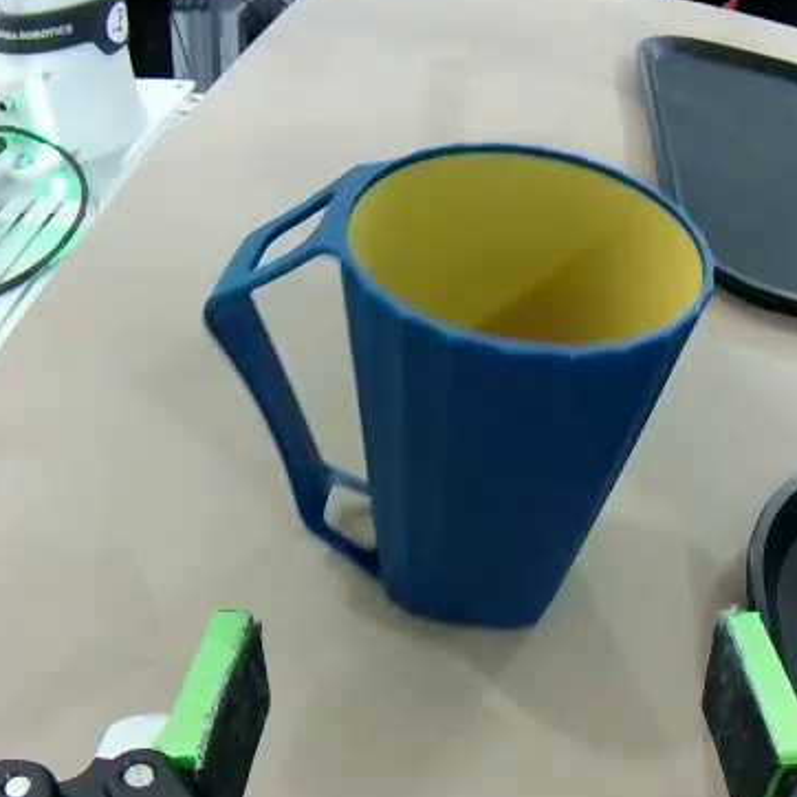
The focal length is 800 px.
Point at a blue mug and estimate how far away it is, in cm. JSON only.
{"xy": [529, 289], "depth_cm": 21.1}
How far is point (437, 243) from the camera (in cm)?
19.6
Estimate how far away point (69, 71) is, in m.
0.556
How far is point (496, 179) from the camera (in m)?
0.189
